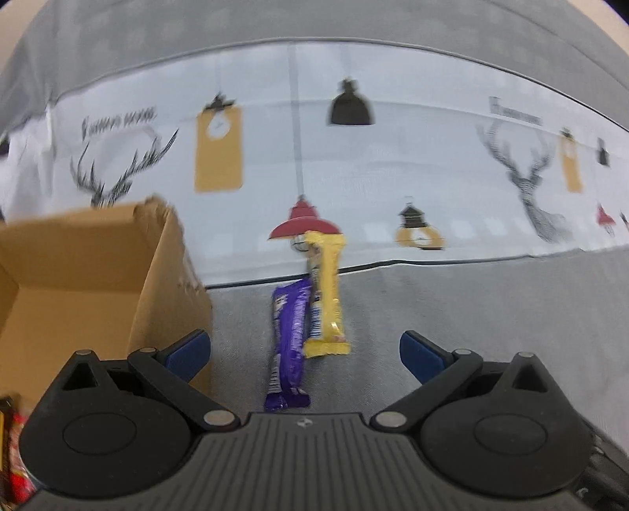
Is pixel <327, 444> further away from the camera than pixel <236, 300>? Answer yes or no.
=> no
is pixel <462, 175> further away than 20 cm from cam
Answer yes or no.
=> yes
Pixel <342, 61> closer than 20 cm to the lens? Answer yes or no.
=> no
In this photo, does pixel <298, 289> lie less than 10 cm from the point the shot was taken from? Answer yes or no.
=> no
Along the viewing direction, how far away is pixel <243, 361> in centimetres?
=> 22.7
Camera distance of pixel <219, 372> in centimetres?
=> 22.2
If you stretched a string from pixel <219, 372> straight to pixel <298, 289>, how long would it be in centimetres?
=> 9.7
